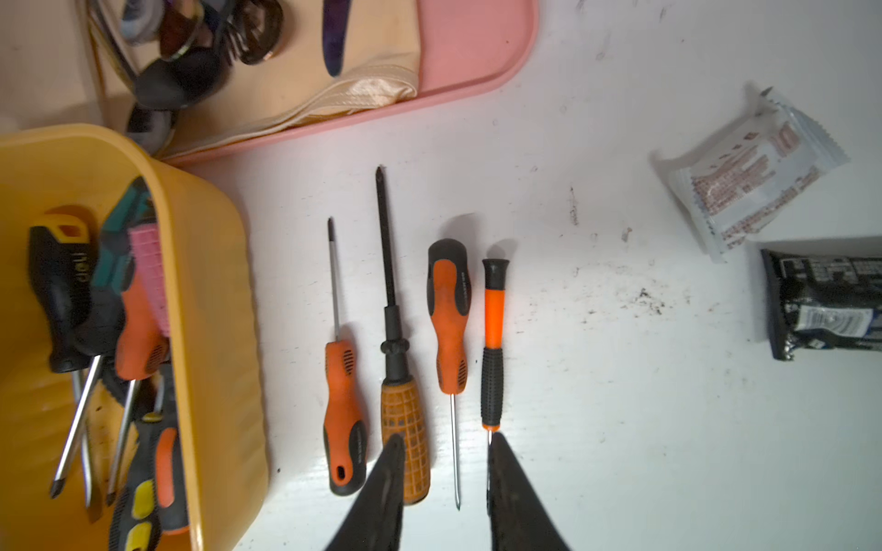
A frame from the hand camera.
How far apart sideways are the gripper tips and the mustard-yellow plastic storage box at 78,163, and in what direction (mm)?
223 millimetres left.

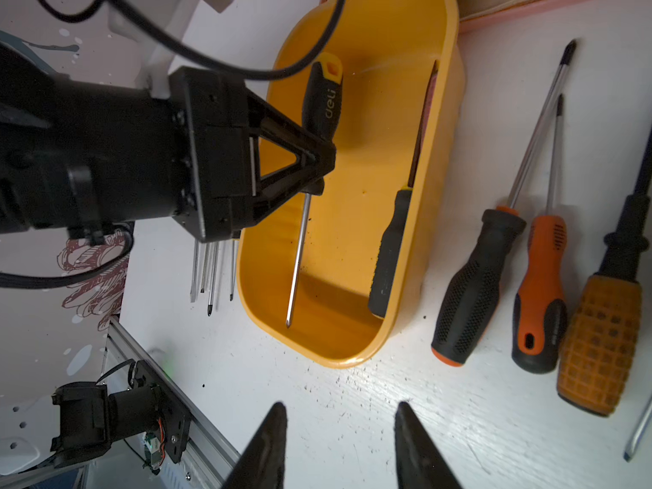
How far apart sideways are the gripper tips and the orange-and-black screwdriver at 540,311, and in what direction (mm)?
112 millimetres right.

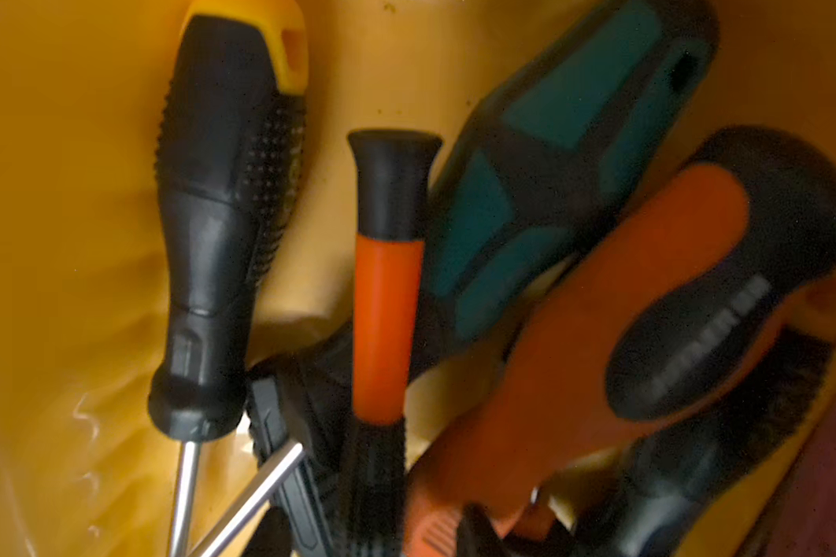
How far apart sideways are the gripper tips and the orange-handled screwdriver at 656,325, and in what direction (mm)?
45 millimetres right.

